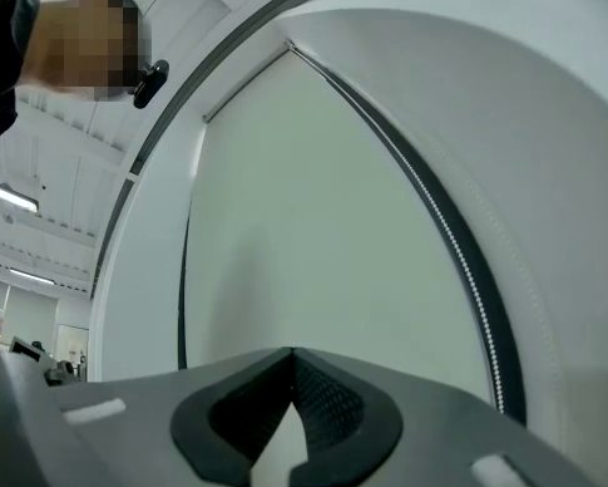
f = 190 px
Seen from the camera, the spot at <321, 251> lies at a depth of 35 centimeters.
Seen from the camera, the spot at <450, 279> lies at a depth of 22 centimeters.
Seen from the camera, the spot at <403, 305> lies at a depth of 25 centimeters.
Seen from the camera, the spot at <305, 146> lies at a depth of 47 centimeters.
